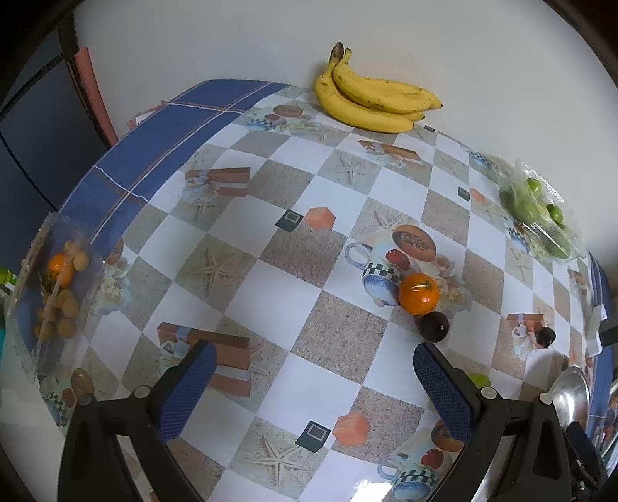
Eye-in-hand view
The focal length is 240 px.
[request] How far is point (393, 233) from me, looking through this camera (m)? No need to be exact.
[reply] Its depth is about 0.24 meters.
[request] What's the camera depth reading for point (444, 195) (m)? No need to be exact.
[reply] About 0.27 meters from the camera.
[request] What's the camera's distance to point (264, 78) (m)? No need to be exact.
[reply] Maybe 0.39 meters.
